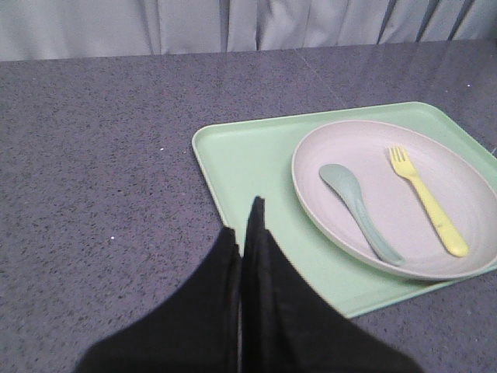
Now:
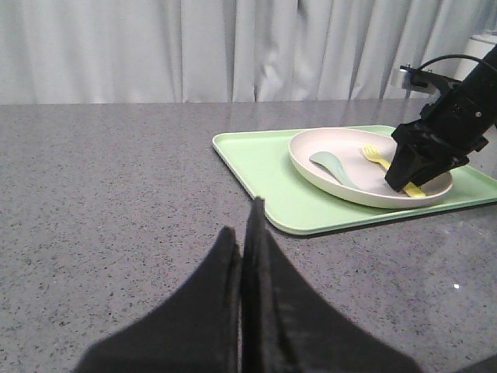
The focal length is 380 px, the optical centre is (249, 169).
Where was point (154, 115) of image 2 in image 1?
[120, 81]
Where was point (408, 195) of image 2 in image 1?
[445, 247]
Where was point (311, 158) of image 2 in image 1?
[321, 174]
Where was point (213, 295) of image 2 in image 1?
on the gripper
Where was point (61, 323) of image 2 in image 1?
out of view
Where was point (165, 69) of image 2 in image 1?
[134, 11]
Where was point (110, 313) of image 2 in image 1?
out of view
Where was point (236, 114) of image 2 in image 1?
[230, 77]
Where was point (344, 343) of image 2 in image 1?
on the gripper
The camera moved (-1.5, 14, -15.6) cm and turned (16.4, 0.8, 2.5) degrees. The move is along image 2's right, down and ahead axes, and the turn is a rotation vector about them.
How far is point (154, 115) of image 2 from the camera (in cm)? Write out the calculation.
Same point in image 1: (120, 81)
Lens distortion: small
Corrected for the turn = (120, 81) rotated by (-16.4, -0.8, -2.5) degrees = (116, 197)
Disparity in y = 197 − 115 = 82 px
Pixels from centre = 197 − 169 = 28 px
Depth = (focal length × move down − pixels from centre × move ahead) ÷ disparity = (380 × 14 − 28 × (-15.6)) ÷ 82 = (5320 − (-436.8)) ÷ 82 = 5756.8 ÷ 82 = 70.2 cm
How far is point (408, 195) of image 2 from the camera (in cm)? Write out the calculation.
Same point in image 1: (445, 247)
Lens distortion: small
Corrected for the turn = (445, 247) rotated by (-16.4, -0.8, -2.5) degrees = (464, 360)
Disparity in y = 360 − 195 = 165 px
Pixels from centre = 360 − 169 = 191 px
Depth = (focal length × move down − pixels from centre × move ahead) ÷ disparity = (380 × 14 − 191 × (-15.6)) ÷ 165 = (5320 − (-2979.6)) ÷ 165 = 8299.6 ÷ 165 = 50.3 cm
